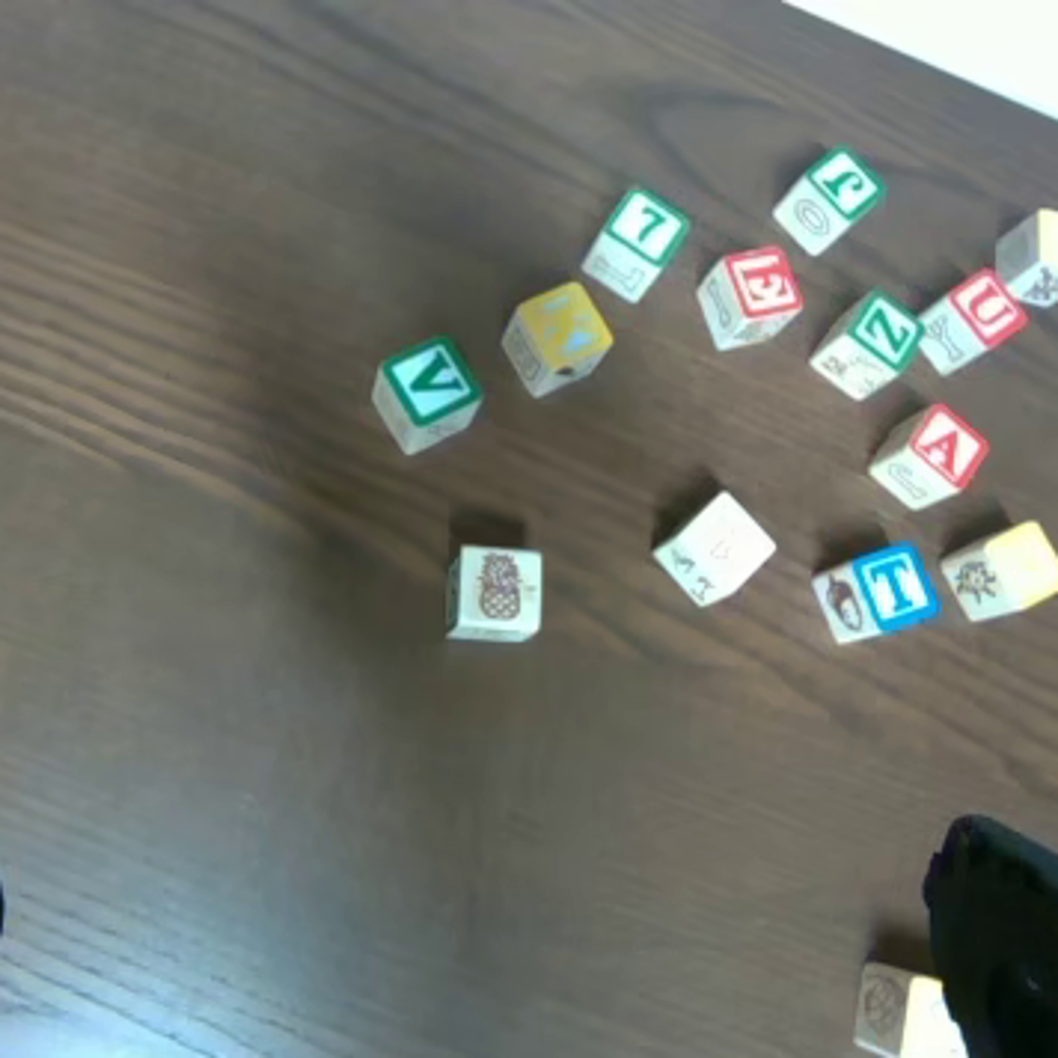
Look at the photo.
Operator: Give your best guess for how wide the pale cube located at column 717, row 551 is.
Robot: Around 39 millimetres
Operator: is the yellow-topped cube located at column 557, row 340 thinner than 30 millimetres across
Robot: Nope
